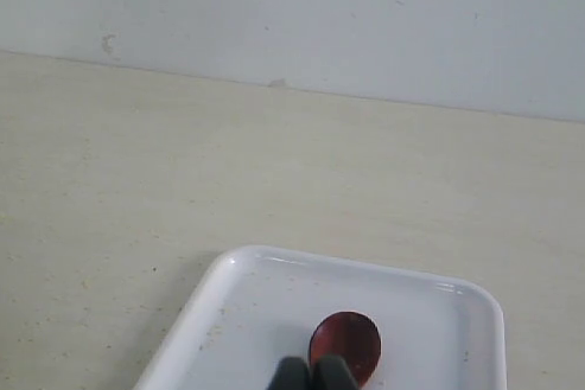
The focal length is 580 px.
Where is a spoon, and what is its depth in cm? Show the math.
Position in the image: (348, 336)
Endpoints: (315, 330), (378, 358)
Apparent size = sqrt((378 - 315)^2 + (358 - 330)^2) = 69 px
Actual size ≈ 4.0 cm
Depth = focal length * actual size / apparent size = 580 * 4.0 / 69 = 33.6 cm
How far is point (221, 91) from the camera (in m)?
0.670
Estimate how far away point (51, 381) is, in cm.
33.6
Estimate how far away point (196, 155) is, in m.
0.550
